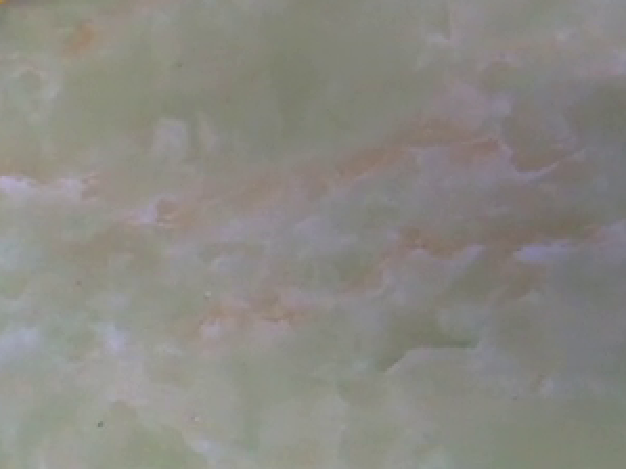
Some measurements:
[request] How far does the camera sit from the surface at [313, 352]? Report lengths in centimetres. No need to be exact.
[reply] 24 cm
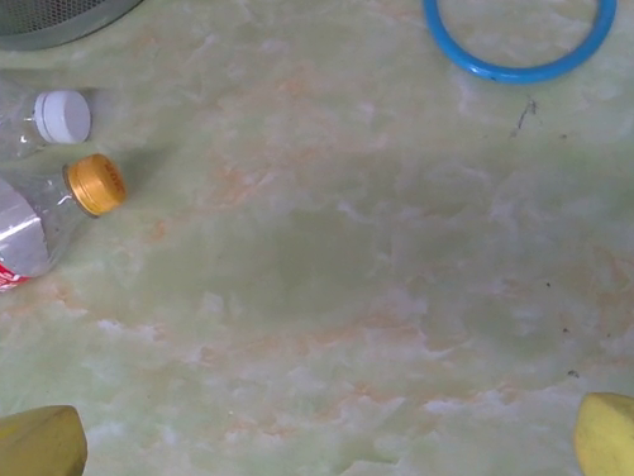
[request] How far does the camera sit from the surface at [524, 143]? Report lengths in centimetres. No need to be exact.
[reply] 26 cm
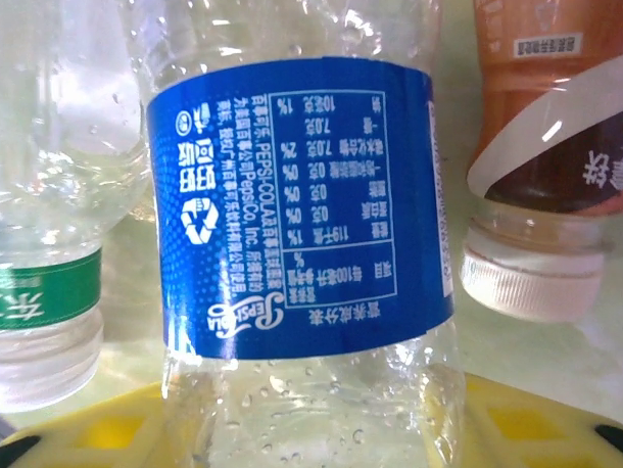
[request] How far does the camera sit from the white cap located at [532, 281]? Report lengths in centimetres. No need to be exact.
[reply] 9 cm
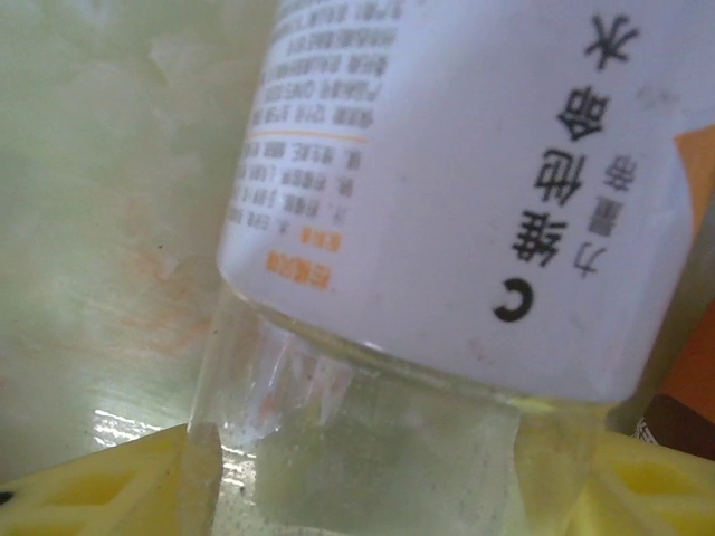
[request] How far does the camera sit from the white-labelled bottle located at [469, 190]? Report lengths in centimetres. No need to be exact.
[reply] 5 cm
